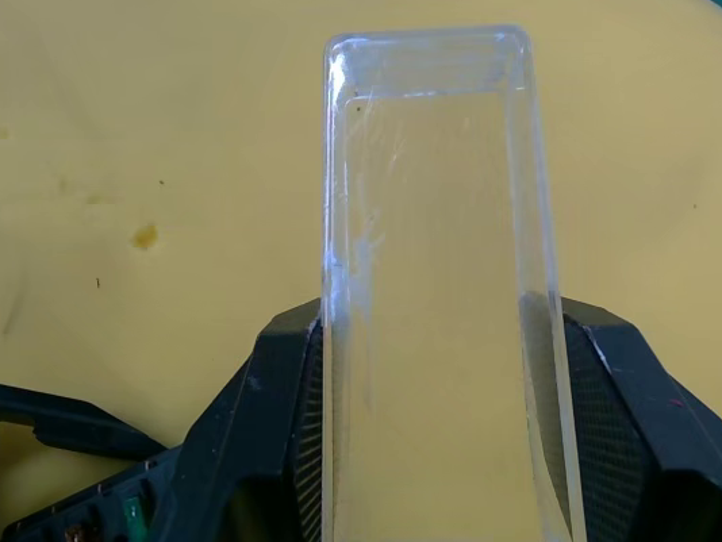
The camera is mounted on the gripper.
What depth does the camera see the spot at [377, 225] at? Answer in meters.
approximately 0.102 m
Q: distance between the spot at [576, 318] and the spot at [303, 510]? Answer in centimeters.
approximately 4.7 cm
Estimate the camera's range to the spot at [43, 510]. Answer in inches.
approximately 7.0 in
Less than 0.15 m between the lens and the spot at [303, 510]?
yep
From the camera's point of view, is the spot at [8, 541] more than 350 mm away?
nope
